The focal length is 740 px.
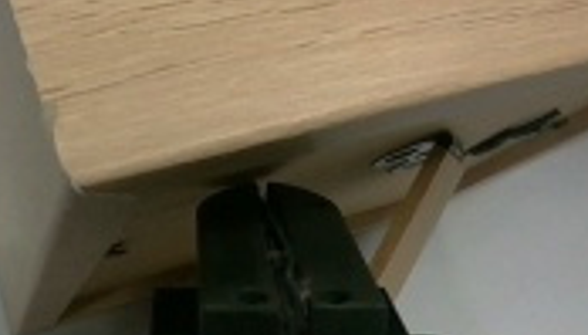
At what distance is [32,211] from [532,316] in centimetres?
14.6

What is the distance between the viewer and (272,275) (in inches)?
3.08

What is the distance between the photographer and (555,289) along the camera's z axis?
20.6cm

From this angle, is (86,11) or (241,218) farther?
(241,218)

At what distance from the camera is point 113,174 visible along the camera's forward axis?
62 millimetres

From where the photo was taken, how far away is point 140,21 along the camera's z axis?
0.219ft

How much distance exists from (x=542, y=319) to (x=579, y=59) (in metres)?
0.133

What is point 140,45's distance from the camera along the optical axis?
6.6cm

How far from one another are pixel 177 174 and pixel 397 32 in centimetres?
2.6

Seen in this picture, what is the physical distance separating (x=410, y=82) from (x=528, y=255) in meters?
0.152

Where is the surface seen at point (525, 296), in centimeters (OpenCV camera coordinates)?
(6.0, 3.4, 20.2)

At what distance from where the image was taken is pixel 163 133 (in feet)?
0.212

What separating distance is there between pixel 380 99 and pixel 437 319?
0.130 meters

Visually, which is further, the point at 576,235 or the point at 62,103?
the point at 576,235

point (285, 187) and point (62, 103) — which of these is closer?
point (62, 103)

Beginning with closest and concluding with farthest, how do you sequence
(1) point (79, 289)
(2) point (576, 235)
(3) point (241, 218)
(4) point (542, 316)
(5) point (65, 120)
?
1. (5) point (65, 120)
2. (3) point (241, 218)
3. (1) point (79, 289)
4. (4) point (542, 316)
5. (2) point (576, 235)

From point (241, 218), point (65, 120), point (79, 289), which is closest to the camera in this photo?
point (65, 120)

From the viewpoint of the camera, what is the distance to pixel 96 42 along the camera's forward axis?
0.065m

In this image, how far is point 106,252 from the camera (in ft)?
0.314

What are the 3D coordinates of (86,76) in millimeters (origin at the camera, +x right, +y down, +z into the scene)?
(-18, -8, 64)

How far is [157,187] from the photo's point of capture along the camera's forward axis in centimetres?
7.1

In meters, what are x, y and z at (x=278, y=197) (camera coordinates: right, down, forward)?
(-0.002, 0.004, 0.093)
